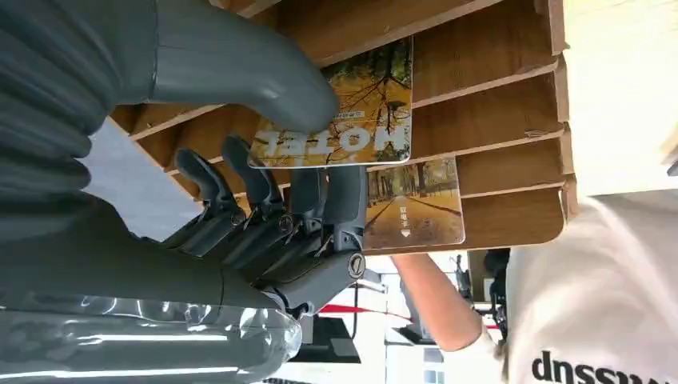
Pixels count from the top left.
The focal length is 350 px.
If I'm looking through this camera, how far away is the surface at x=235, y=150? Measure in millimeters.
169
